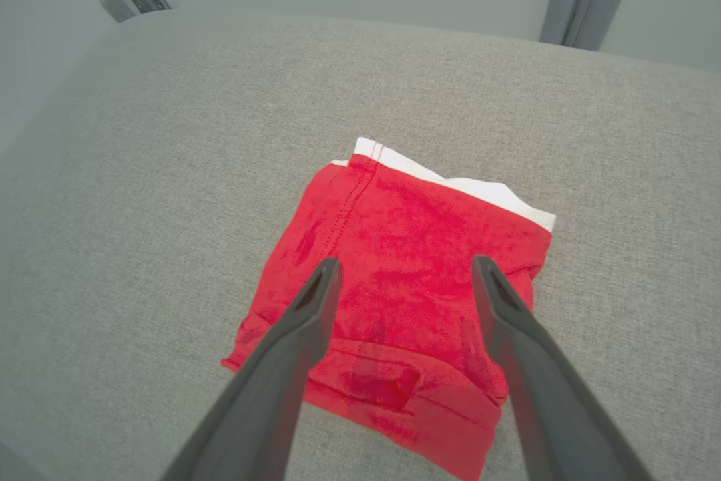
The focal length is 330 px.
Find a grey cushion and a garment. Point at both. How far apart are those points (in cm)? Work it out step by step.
Grey cushion: at (130, 208), depth ≈ 28.5 cm
Garment: at (406, 376), depth ≈ 15.9 cm
Gap in the image plane ≈ 25.5 cm
Depth gap = 28.5 − 15.9 = 12.6 cm
Straight-line distance = √(gap in the image plane² + depth gap²) = √(25.5² + 12.6²) = 28.4 cm
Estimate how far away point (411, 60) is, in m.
0.313
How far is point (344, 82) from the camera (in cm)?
30.7
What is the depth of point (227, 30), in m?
0.369
